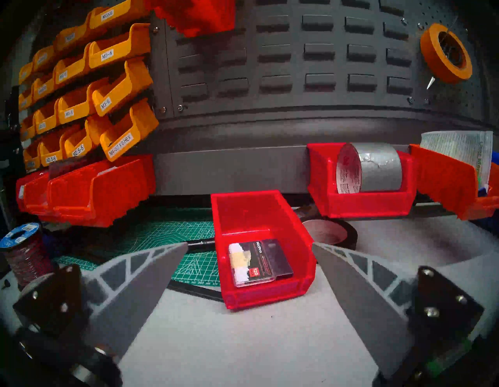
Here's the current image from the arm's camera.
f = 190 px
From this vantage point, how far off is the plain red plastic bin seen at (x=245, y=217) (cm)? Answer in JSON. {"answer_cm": 29.9}
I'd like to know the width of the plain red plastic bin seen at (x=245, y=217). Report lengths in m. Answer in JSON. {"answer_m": 0.103}
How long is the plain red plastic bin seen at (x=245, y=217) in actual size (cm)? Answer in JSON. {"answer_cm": 14.8}
